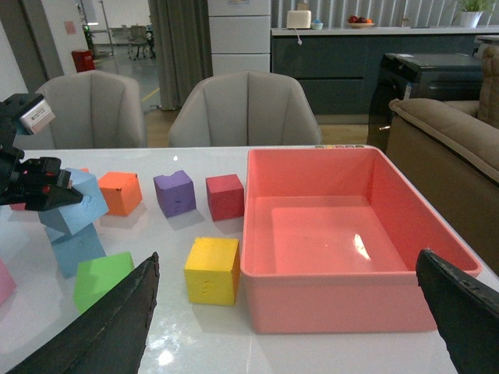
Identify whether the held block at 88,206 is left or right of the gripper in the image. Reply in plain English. Hmm, left.
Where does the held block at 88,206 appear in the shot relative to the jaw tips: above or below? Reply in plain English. The held block at 88,206 appears above the jaw tips in the shot.
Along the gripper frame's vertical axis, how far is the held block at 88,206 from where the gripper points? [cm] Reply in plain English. Shift 16.3 cm down.
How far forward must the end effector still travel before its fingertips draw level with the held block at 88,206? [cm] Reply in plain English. 28.3 cm or so.
